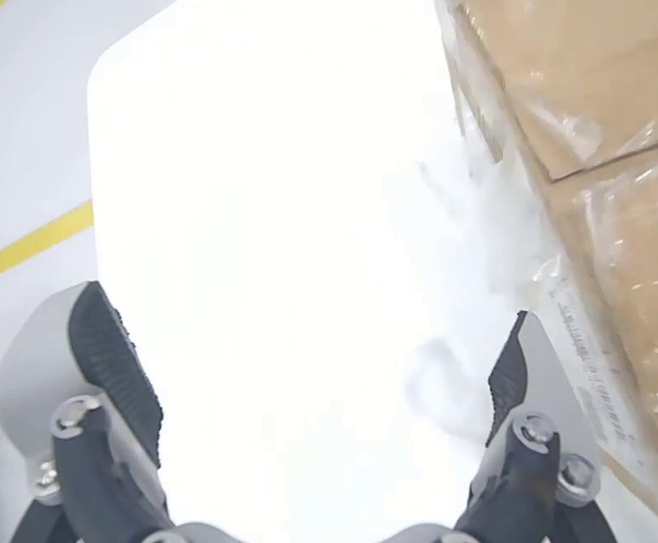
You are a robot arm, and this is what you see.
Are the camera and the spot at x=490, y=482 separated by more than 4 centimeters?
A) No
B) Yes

B) Yes

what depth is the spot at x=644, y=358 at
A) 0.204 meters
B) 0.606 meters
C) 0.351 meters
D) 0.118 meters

D) 0.118 meters

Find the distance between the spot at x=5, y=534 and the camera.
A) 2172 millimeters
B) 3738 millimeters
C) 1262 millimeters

C) 1262 millimeters

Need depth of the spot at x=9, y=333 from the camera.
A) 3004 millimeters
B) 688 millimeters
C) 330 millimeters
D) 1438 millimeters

D) 1438 millimeters

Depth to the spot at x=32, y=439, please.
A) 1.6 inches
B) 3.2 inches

B) 3.2 inches

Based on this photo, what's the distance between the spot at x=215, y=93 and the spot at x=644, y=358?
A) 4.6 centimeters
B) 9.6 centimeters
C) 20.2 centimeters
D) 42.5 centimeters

D) 42.5 centimeters

